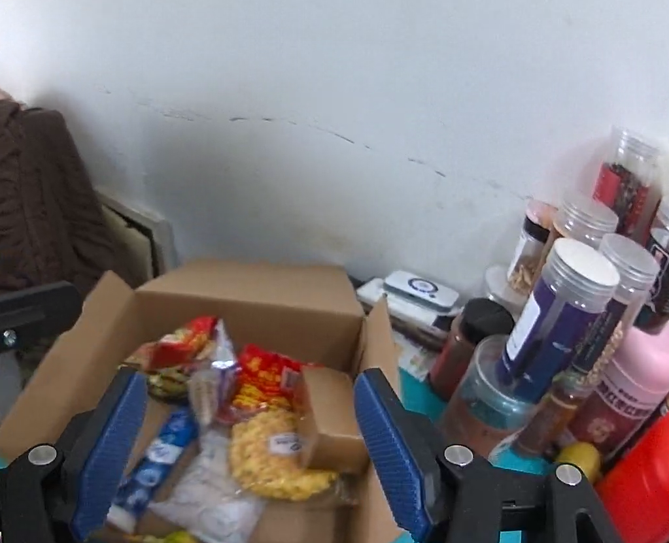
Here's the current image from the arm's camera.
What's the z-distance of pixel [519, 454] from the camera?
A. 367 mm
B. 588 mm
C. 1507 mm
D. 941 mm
A
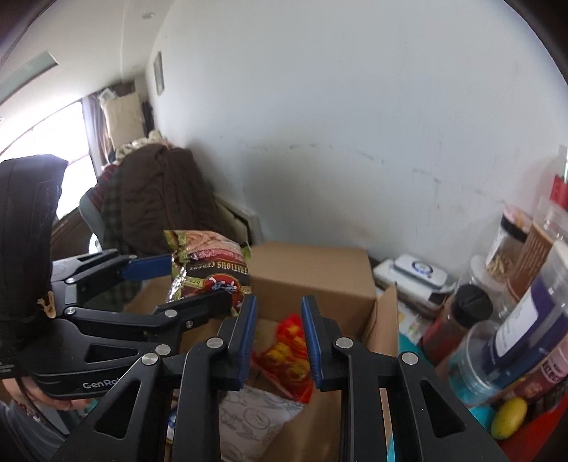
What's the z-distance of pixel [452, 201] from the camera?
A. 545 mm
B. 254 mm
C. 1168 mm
B
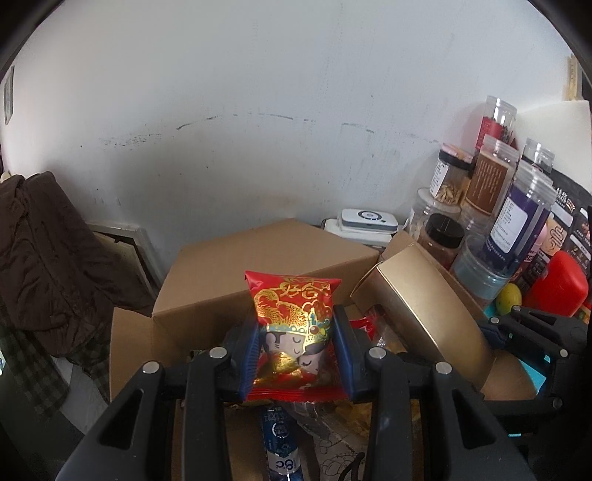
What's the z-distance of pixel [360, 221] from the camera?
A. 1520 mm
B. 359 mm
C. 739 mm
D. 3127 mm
B
